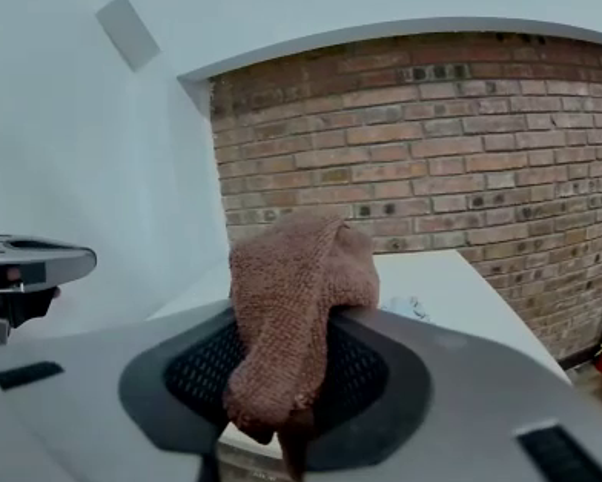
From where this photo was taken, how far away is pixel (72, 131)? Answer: 0.415 m.
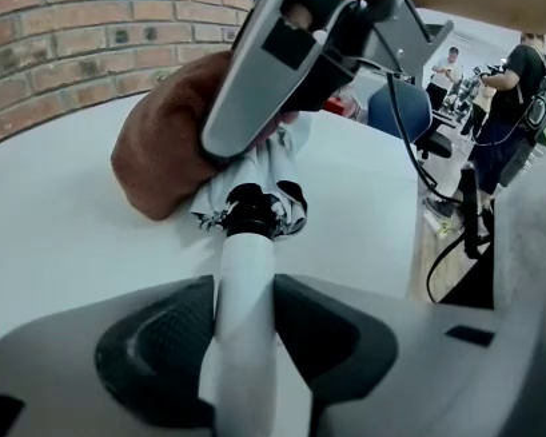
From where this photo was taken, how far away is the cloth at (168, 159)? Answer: 0.106 m.
